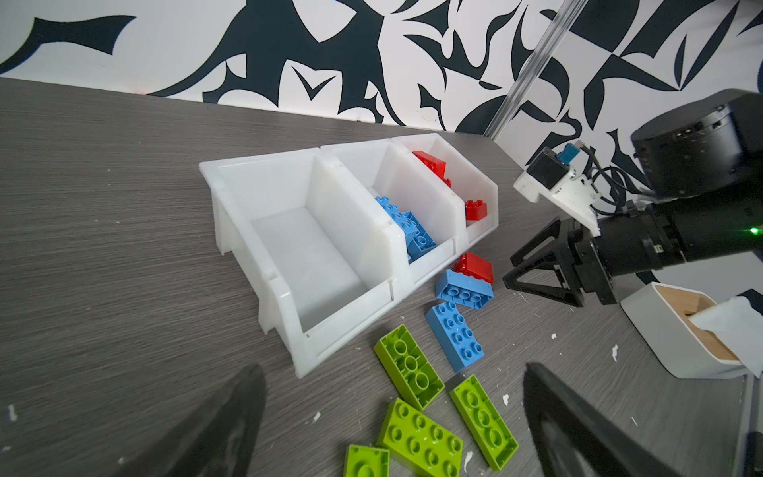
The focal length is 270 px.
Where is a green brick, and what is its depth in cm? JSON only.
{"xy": [417, 381], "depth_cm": 24.6}
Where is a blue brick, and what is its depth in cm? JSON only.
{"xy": [462, 348], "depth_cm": 28.1}
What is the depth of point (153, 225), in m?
0.263
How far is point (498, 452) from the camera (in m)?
0.237
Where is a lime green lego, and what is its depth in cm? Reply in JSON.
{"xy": [425, 448], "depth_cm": 20.8}
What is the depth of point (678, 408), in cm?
36.4
